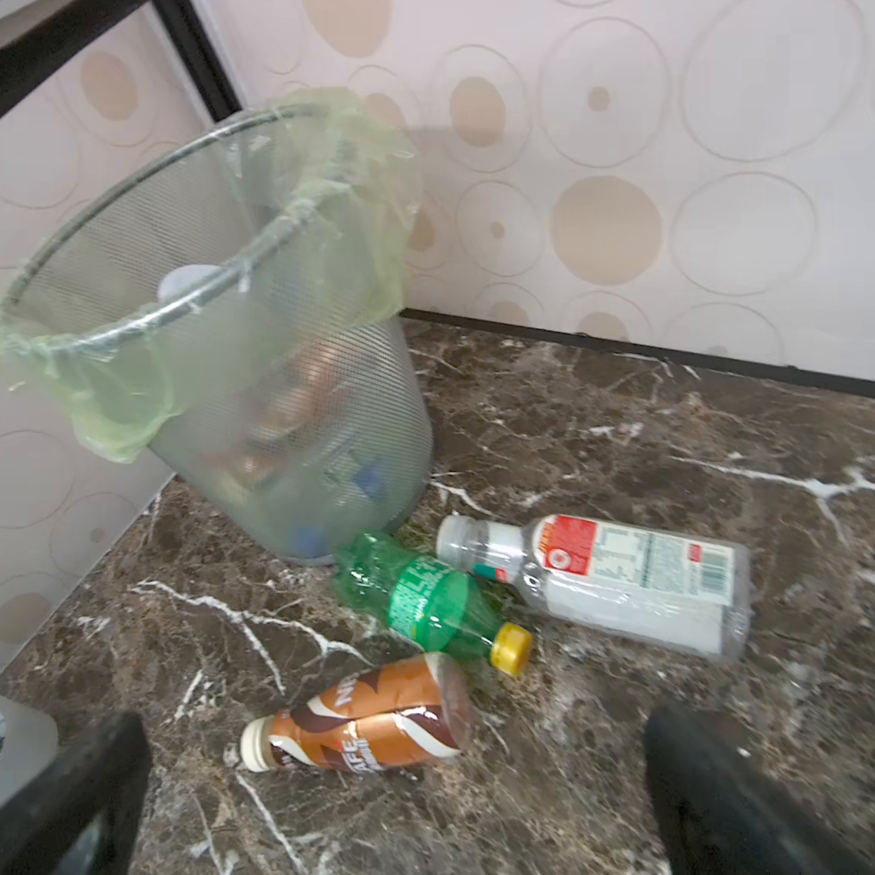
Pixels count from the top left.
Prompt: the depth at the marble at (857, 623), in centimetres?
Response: 32.3cm

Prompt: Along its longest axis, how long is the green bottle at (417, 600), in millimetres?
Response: 156mm

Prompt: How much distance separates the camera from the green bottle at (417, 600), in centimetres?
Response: 36.3cm

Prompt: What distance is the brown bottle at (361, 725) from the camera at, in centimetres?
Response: 32.6cm

